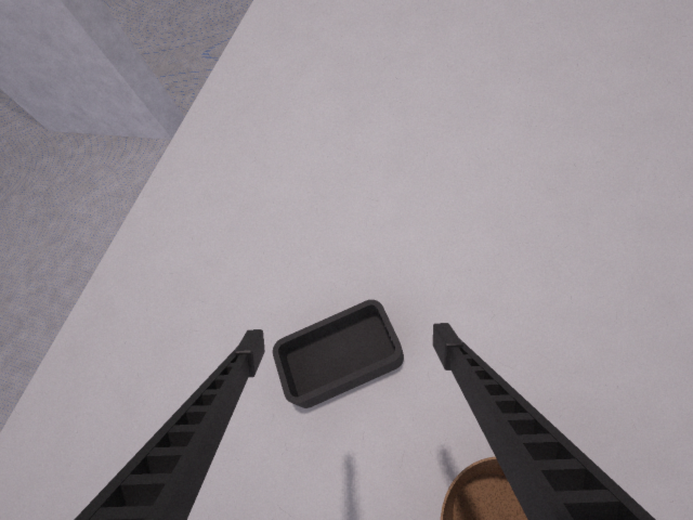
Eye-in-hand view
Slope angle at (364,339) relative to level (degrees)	0 degrees
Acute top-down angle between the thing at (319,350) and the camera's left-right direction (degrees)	21 degrees
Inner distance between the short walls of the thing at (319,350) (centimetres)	10 centimetres
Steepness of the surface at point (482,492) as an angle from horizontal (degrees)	0 degrees
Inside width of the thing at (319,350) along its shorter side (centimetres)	5 centimetres
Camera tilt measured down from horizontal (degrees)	60 degrees
